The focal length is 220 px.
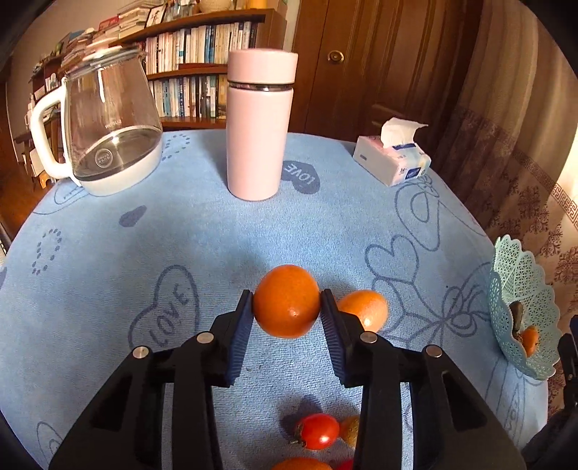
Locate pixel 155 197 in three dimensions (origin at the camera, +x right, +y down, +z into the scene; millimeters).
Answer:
(-153, -47, 223)

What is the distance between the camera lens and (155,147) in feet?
0.795

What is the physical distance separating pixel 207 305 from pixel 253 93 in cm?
17.6

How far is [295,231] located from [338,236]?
4.5 cm

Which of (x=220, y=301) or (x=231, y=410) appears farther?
(x=220, y=301)

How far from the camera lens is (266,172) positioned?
0.225 meters

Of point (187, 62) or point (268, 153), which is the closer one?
point (268, 153)

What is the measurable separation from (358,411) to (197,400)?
0.129 m

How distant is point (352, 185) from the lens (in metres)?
0.294

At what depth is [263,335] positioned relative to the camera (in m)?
0.149

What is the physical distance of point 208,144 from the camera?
1.036ft

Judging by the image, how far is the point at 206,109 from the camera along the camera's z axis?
860 mm

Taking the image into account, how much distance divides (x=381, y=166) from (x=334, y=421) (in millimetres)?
331

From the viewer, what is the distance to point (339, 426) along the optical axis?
98mm

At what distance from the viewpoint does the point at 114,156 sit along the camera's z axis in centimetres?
18.9

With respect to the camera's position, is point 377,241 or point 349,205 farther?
point 349,205

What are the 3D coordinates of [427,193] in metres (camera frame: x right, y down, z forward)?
(0.242, -0.077, 0.323)
